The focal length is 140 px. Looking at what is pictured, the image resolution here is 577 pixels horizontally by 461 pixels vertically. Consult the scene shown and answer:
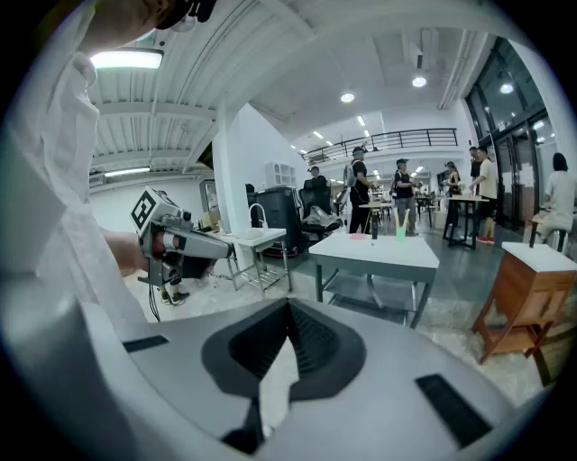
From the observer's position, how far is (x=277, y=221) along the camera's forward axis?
6.305ft

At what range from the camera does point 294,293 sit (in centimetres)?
158.8

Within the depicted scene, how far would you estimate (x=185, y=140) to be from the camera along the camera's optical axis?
7.537 feet

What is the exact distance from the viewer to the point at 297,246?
2041 mm

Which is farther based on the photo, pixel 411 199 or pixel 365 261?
pixel 411 199

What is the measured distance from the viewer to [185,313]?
1.247m

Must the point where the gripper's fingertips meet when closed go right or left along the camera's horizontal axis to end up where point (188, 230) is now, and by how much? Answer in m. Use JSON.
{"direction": "left", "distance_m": 0.170}

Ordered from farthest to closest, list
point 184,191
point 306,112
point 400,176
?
point 306,112
point 184,191
point 400,176

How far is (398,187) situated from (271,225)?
2.558m

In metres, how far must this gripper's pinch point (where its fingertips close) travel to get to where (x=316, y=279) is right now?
0.867

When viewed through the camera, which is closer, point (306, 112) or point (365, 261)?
point (365, 261)

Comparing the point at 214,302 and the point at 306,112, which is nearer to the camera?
the point at 214,302

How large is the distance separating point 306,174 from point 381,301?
4.812 m

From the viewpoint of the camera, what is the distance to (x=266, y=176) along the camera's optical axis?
10.755 feet

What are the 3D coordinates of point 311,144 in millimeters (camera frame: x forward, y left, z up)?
(7964, -1351, 5687)

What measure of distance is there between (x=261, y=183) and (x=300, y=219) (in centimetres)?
158.3

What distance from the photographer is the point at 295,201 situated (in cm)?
206.3

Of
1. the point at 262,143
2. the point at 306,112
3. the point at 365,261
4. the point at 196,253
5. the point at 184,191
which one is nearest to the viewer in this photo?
the point at 196,253

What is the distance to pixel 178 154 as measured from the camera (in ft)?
8.463

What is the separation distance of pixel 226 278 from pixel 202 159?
10.728 feet

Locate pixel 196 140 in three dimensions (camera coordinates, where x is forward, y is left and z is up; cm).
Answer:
(228.3, 204.7, 199.2)

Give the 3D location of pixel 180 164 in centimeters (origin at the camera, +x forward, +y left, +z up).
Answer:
(335.5, 349.3, 212.5)

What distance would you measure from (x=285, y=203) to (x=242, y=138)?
2.087 metres

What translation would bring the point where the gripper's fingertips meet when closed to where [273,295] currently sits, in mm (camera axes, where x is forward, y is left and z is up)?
(1446, 202, -735)

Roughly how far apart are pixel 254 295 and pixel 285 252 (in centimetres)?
71.0

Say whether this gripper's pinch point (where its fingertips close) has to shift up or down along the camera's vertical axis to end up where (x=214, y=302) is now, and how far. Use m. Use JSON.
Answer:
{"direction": "down", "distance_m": 0.865}

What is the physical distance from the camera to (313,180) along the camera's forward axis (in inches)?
84.63
